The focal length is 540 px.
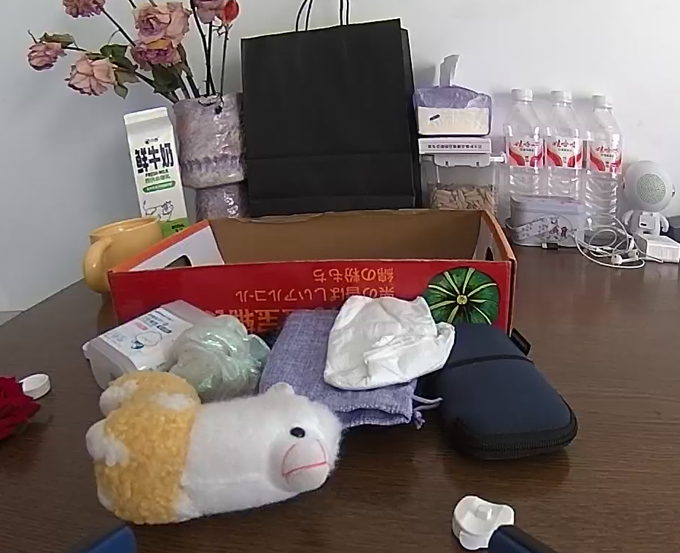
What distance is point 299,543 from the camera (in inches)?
8.51

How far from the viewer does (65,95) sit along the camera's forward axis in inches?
38.53

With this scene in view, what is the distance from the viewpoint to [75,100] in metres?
0.978

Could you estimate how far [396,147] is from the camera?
2.476ft

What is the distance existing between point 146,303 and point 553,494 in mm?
340

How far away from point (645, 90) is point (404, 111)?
1.314 feet

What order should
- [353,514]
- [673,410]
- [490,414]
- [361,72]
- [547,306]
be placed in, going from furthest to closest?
[361,72] > [547,306] > [673,410] > [490,414] > [353,514]

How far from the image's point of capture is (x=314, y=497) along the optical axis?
24.7 cm

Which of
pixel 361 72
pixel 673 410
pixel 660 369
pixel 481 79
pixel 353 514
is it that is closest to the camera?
pixel 353 514

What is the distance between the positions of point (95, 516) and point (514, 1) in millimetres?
864

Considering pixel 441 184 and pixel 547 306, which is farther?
pixel 441 184

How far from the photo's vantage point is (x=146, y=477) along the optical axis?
8.21 inches

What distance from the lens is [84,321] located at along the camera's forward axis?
544 millimetres

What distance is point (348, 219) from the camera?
2.006 ft

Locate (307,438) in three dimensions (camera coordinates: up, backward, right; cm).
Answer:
(-7.0, -22.8, -1.4)

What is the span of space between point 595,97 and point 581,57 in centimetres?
7.2

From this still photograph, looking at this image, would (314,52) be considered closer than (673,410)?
No

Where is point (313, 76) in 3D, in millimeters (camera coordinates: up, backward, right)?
(299, -769, -36)

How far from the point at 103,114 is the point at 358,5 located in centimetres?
52.5

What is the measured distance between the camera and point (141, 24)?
682 millimetres

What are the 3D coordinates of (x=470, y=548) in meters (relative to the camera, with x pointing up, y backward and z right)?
(-0.112, -0.203, 0.057)

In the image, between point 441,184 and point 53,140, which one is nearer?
point 441,184

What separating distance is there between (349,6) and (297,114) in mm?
224
